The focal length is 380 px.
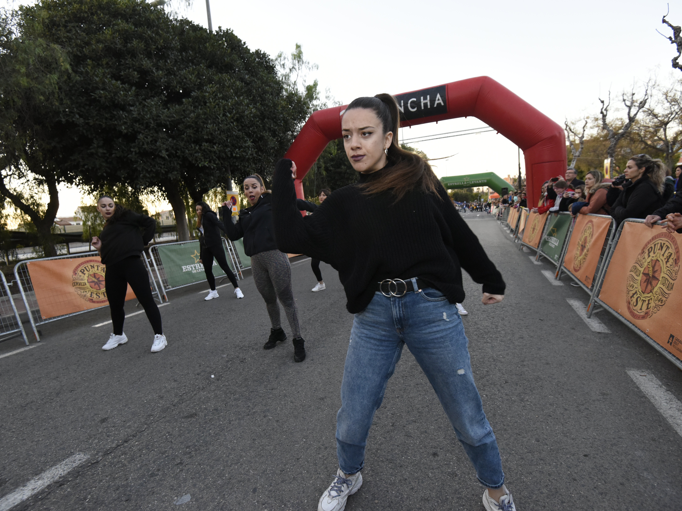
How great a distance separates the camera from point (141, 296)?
447cm

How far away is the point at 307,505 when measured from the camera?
6.29 feet

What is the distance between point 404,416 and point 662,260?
9.10 ft

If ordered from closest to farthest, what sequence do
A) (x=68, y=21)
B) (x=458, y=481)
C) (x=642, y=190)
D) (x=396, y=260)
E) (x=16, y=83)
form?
1. (x=396, y=260)
2. (x=458, y=481)
3. (x=642, y=190)
4. (x=16, y=83)
5. (x=68, y=21)

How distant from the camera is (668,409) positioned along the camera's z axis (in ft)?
8.46

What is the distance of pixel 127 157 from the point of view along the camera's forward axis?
12061 millimetres

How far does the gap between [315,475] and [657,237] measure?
12.3 feet

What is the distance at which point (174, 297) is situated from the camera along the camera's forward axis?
8.11m

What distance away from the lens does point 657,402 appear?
8.76 ft

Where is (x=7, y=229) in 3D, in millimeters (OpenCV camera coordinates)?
(-11940, -925, 13580)

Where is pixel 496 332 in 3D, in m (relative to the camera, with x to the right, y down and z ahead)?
(1.70, 0.85, 4.23)

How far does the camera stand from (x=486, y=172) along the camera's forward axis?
49341 mm

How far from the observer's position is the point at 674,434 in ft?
7.61

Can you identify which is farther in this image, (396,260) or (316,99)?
(316,99)

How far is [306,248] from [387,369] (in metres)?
0.63

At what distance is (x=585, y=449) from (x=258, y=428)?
6.63 feet

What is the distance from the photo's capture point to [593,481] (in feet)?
6.44

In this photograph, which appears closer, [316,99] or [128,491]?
[128,491]

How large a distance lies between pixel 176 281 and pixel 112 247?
4.23 meters

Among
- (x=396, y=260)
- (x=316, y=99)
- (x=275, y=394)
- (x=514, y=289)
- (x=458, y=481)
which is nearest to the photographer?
(x=396, y=260)

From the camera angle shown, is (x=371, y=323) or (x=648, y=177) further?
(x=648, y=177)

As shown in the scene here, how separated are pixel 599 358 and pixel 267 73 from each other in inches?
651

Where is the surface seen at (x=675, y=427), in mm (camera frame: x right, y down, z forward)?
(2057, 1057, 2388)
